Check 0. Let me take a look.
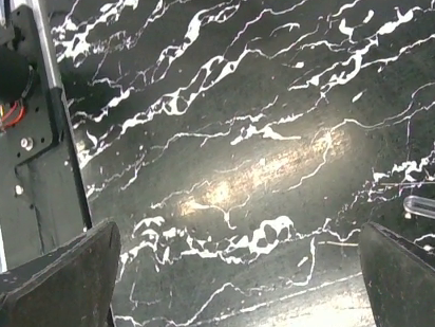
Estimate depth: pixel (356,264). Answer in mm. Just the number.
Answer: 310
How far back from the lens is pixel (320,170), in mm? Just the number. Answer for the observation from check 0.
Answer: 336
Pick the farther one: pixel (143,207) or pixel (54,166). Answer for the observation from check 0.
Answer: pixel (54,166)
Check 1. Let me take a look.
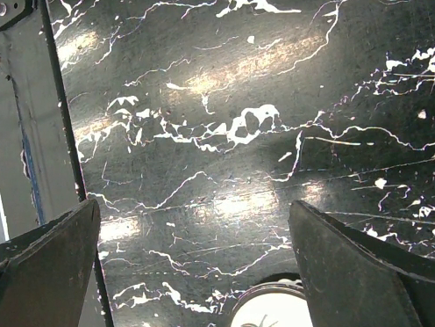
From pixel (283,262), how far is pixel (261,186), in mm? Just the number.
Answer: 58
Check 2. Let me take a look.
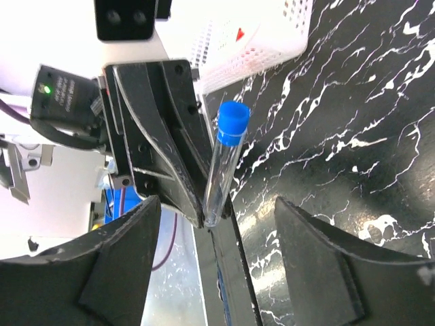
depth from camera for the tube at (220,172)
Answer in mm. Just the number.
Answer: 129
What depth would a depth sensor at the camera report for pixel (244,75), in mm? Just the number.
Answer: 434
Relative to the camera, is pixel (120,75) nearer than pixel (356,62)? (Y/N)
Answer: Y
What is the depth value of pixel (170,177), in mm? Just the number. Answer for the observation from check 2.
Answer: 174
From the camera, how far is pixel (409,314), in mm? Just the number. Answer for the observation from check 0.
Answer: 100
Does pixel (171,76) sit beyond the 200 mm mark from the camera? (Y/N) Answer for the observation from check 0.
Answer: Y
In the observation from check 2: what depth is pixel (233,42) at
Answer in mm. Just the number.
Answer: 512
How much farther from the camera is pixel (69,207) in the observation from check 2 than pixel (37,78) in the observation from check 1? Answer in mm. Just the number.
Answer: 1831
